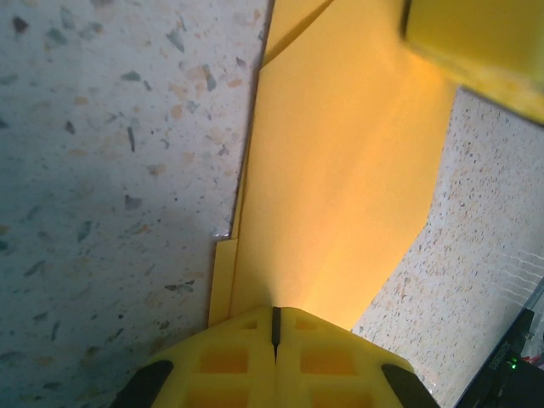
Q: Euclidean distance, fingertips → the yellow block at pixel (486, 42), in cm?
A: Roughly 9.0 cm
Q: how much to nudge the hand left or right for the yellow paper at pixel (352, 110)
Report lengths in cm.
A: 2.1 cm to the right
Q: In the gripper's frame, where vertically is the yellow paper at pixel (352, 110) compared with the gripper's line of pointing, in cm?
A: 5.4 cm up
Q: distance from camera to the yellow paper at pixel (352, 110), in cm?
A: Roughly 9.2 cm
